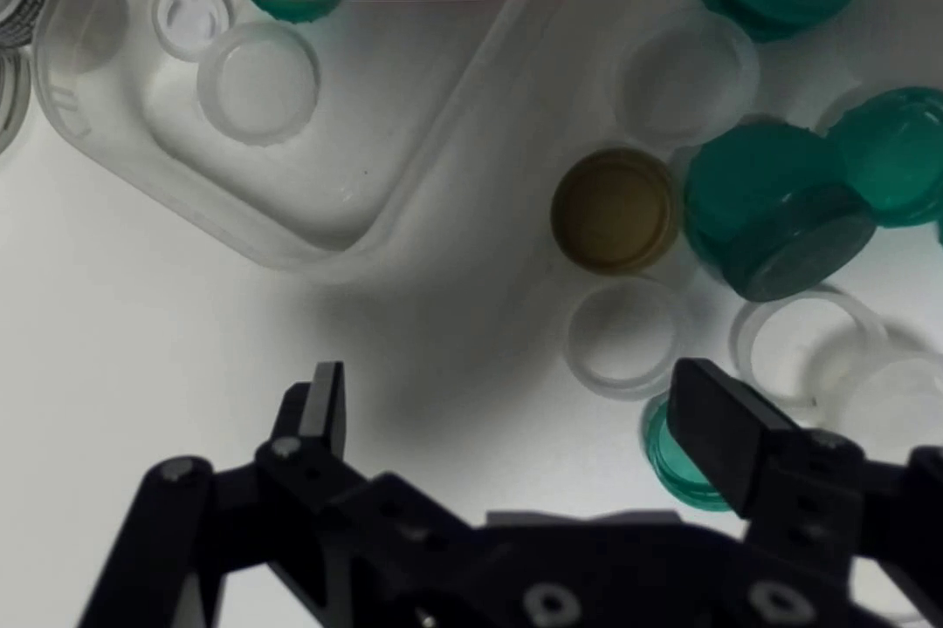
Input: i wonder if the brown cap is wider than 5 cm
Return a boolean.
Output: false
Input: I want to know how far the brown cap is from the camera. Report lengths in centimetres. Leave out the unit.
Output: 19.3
